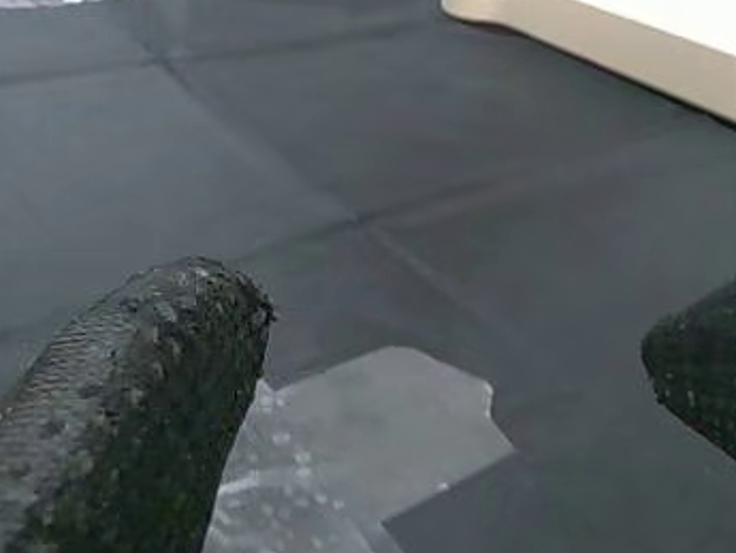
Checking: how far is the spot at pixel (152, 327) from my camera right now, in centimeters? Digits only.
8.3
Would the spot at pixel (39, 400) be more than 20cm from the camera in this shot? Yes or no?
no
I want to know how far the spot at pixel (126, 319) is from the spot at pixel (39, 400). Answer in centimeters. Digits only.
1.2
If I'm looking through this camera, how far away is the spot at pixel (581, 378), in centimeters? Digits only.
25.5
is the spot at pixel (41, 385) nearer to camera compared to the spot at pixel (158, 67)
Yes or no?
yes
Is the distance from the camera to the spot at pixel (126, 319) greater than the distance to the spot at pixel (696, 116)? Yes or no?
no
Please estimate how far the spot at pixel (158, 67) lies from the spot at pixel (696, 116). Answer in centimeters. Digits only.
28.1
